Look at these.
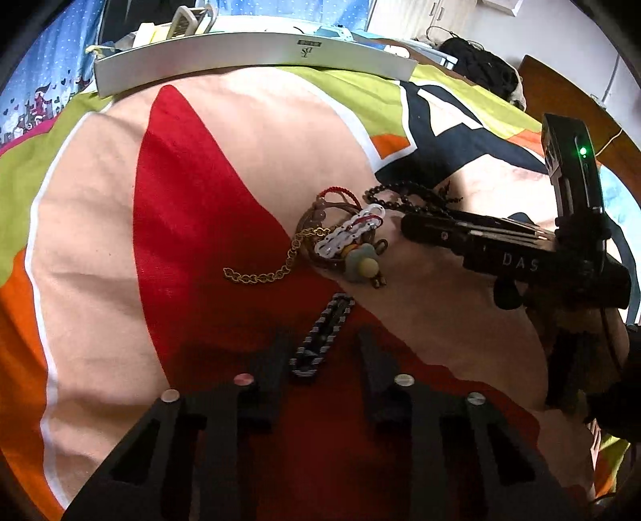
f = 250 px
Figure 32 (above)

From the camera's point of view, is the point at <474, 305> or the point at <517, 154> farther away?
The point at <517, 154>

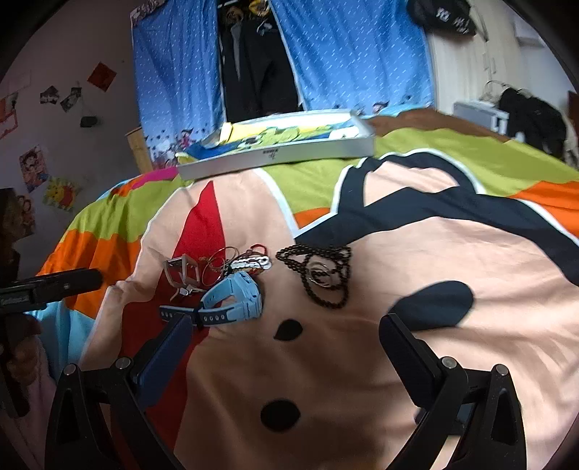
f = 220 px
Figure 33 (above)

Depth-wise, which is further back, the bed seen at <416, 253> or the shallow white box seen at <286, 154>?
The shallow white box

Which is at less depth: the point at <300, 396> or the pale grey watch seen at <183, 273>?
The point at <300, 396>

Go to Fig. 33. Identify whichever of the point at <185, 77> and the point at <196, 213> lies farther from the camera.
The point at <185, 77>

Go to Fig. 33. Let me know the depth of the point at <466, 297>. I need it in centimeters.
16.8 cm

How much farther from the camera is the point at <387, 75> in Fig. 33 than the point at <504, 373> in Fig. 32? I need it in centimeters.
56.8 cm

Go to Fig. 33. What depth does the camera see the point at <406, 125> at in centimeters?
37.1 cm

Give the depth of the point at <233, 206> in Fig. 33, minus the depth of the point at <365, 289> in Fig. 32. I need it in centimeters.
19.5 cm

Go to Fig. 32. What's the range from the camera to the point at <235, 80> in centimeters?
14.9 cm

